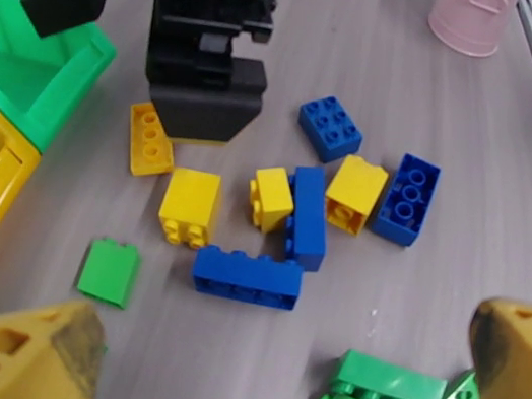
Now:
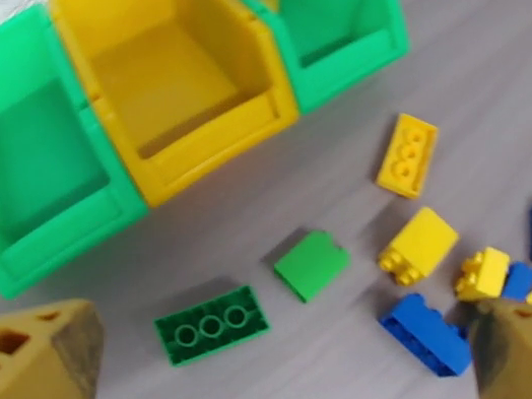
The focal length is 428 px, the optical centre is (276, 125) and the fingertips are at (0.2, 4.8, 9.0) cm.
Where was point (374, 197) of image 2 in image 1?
[138, 187]
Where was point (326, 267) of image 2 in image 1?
[121, 267]
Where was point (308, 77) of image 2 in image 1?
[31, 116]
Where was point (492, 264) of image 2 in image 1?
[269, 183]
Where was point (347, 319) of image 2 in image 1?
[168, 302]
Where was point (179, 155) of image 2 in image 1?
out of view
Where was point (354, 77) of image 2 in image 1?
[74, 96]
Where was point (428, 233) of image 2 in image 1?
[190, 188]
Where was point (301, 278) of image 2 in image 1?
[105, 287]
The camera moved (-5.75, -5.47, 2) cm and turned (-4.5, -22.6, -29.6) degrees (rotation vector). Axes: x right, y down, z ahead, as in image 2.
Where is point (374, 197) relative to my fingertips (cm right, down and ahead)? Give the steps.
Same point in image 1: (138, 187)
Lens distortion: small
Without the rotation = (138, 187) rotated by (4.5, 22.6, 29.6) degrees = (301, 121)
Parallax in y = 121 − 197 = -76 px
Pixels from centre = 121 − 125 = -4 px
Depth = (focal length × move down − pixels from centre × move ahead) / parallax = (428 × (-5.47) − (-4) × 2) / (-76) = (-2341.16 − (-8)) / (-76) = -2333.16 / (-76) = 30.7 cm
Right of the camera ≈ 7.2 cm
Down from the camera ≈ 5.3 cm
Offset = (right, down, depth) − fingertips = (7.2, 5.3, 30.7) − (0.2, 4.8, 9.0) = (7.0, 0.5, 21.7) cm
Between the fingers? no
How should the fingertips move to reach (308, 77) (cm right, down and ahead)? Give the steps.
Same point in image 1: (31, 116)
Lens distortion: too large to triangulate
Estimated depth ≈ 29.5 cm
Right of the camera = (x − centre x) × depth / focal length = (308 − 276) × 29.5 / 428 = 2.2 cm
Down from the camera = (y − centre y) × depth / focal length = (77 − 125) × 29.5 / 428 = -3.3 cm
Offset = (right, down, depth) − fingertips = (2.2, -3.3, 29.5) − (0.2, 4.8, 9.0) = (2.0, -8.1, 20.5) cm
Between the fingers? no
